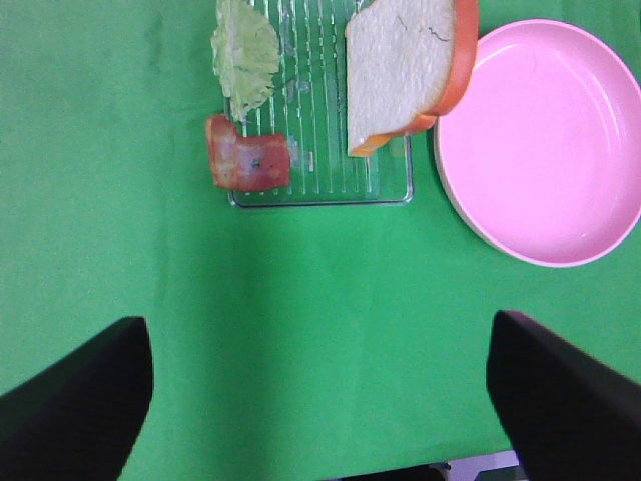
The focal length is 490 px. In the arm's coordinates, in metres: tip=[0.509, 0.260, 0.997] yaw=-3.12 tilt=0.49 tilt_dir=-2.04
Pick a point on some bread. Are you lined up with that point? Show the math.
Bread: at (411, 47)
Where the gripper would land: (226, 279)
Gap right in the image ≈ 0.106 m
Gap up in the image ≈ 0.155 m
Image right, in the arm's axes = (cos(yaw), sin(yaw)) = (cos(-3.12), sin(-3.12)) = (-1.000, -0.022)
Image up, in the arm's axes = (-sin(yaw), cos(yaw)) = (0.022, -1.000)
Move = gap right * image right + gap up * image up = 0.106 * (-1.000, -0.022) + 0.155 * (0.022, -1.000) = (-0.103, -0.157) m
Goal = tip + move = (0.509, 0.260) + (-0.103, -0.157) = (0.406, 0.103) m
Length of the move = sqrt((-0.103)^2 + (-0.157)^2) = 0.188 m
Lined up (within 0.02 m)? 0.188 >= 0.02, so no
